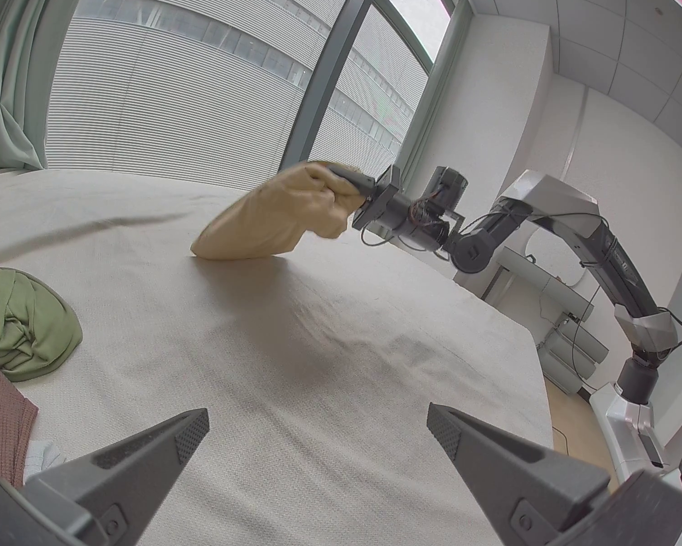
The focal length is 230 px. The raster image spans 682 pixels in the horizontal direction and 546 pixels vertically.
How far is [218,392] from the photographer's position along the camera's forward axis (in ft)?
0.553

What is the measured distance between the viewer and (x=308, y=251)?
1.939 ft

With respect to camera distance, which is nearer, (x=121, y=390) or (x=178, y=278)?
(x=121, y=390)

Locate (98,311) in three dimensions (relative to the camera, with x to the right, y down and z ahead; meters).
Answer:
(-0.252, 0.035, 0.165)

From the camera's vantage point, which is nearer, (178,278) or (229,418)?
(229,418)

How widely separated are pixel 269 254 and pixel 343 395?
296mm

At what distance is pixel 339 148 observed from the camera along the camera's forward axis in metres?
1.538

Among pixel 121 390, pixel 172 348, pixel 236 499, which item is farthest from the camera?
pixel 172 348

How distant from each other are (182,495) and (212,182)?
4.321 feet

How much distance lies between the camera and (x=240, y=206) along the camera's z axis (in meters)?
0.313

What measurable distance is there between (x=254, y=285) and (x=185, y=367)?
0.603 feet

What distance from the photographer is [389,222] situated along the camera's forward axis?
351mm

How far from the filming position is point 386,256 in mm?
924

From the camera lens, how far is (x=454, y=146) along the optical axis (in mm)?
1807

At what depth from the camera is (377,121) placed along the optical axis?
5.287 feet

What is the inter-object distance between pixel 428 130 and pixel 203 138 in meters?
1.761

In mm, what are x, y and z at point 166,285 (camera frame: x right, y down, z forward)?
(-223, 12, 252)

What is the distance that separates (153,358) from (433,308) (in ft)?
1.932

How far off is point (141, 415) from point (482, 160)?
231.3cm

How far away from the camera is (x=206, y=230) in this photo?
0.330 metres

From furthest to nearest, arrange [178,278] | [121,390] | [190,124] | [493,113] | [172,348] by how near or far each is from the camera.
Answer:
[493,113] → [190,124] → [178,278] → [172,348] → [121,390]

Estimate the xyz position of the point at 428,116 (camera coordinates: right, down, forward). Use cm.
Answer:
(78.0, -135.0, 179.8)

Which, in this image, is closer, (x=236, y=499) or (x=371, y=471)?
(x=236, y=499)
